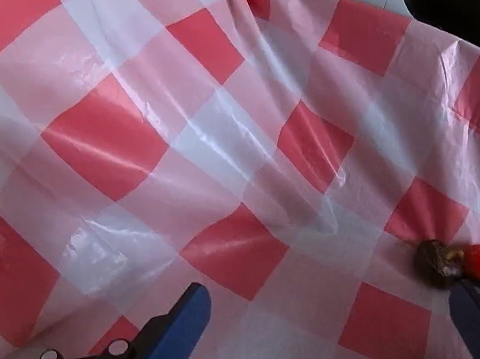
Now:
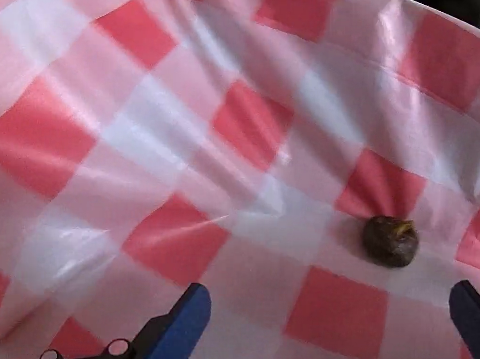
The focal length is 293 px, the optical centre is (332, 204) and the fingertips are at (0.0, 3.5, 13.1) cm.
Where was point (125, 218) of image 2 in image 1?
[188, 225]
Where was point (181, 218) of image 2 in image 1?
[244, 230]
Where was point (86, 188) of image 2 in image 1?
[151, 192]
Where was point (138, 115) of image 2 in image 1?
[209, 126]
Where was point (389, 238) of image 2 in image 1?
[439, 261]
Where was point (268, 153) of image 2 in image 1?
[327, 174]
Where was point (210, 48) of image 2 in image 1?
[276, 68]
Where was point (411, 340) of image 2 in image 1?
[450, 356]
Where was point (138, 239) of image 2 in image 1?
[199, 247]
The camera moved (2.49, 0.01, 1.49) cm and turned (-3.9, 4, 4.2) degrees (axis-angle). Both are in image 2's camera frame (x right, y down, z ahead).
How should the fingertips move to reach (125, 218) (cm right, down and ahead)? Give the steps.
In image 1: (188, 225)
Lens distortion: too large to triangulate
Estimated depth ≈ 14.0 cm
Right of the camera ≈ -12.1 cm
Down from the camera ≈ 0.8 cm
Offset = (right, down, depth) - fingertips = (-12.1, 0.8, 14.0) - (0.0, 3.5, 13.1) = (-12.1, -2.7, 0.9) cm
Would closing now pinch that exact spot? no
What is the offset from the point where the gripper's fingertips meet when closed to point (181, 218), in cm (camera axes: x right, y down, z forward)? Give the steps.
In image 1: (244, 230)
Lens distortion: too large to triangulate
Estimated depth ≈ 16.9 cm
Right of the camera ≈ -9.6 cm
Down from the camera ≈ 0.9 cm
Offset = (right, down, depth) - fingertips = (-9.6, 0.9, 16.9) - (0.0, 3.5, 13.1) = (-9.6, -2.6, 3.8) cm
Would closing now pinch that exact spot? no
